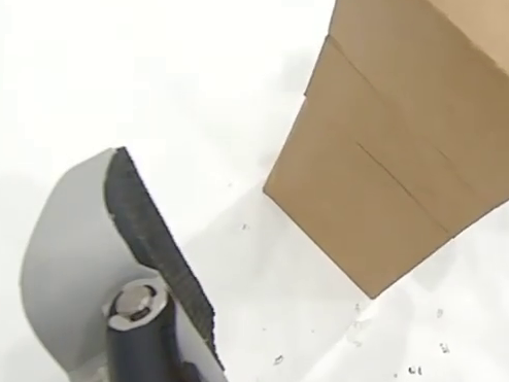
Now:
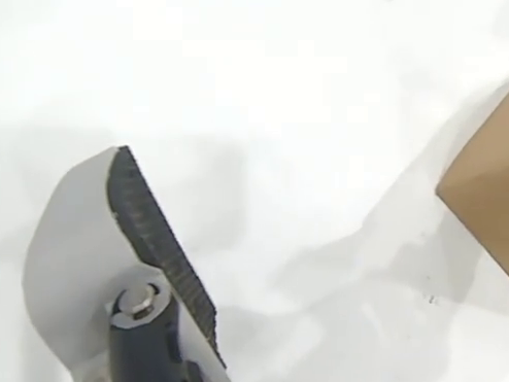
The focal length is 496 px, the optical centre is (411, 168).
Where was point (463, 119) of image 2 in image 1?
[251, 107]
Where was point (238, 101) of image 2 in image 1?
[65, 120]
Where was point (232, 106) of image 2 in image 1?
[61, 124]
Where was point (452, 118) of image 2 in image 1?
[242, 108]
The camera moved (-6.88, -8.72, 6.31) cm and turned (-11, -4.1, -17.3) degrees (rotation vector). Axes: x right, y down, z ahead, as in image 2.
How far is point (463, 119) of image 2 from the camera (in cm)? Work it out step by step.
Same point in image 1: (251, 107)
Lens distortion: small
Corrected for the turn = (251, 107) rotated by (11, 4.1, 17.3) degrees = (322, -32)
Disparity in y = -32 - 119 = -151 px
Pixels from centre = -32 - 168 = -200 px
Depth = (focal length * move down - pixels from centre * move ahead) / disparity = (496 * (-8.72) - (-200) * 6.31) / (-151) = (-4325.12 - (-1262)) / (-151) = -3063.12 / (-151) = 20.3 cm
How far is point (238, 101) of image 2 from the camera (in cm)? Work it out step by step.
Same point in image 1: (65, 120)
Lens distortion: too large to triangulate
Depth by eye ≈ 15.7 cm
